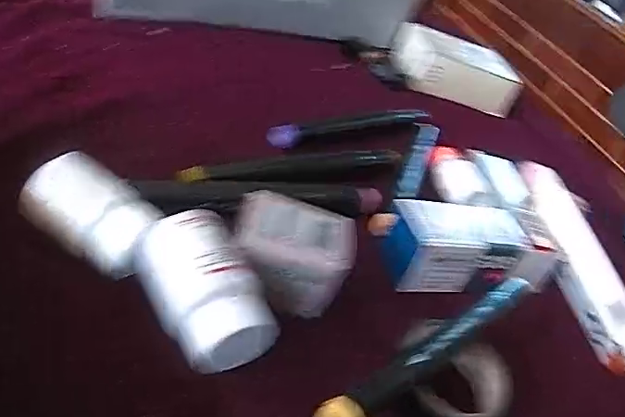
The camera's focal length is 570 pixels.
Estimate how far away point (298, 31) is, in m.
0.48
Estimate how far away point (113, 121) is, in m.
0.33
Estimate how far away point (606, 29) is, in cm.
84.3
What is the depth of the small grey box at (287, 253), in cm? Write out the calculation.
Actual size ≈ 5.0 cm
Opposite edges: (234, 235), (348, 275)
Apparent size = √((348 - 234)² + (275 - 235)²) = 121 px
Distance from the camera = focal length · actual size / apparent size = 570 · 5.0 / 121 = 23.6 cm
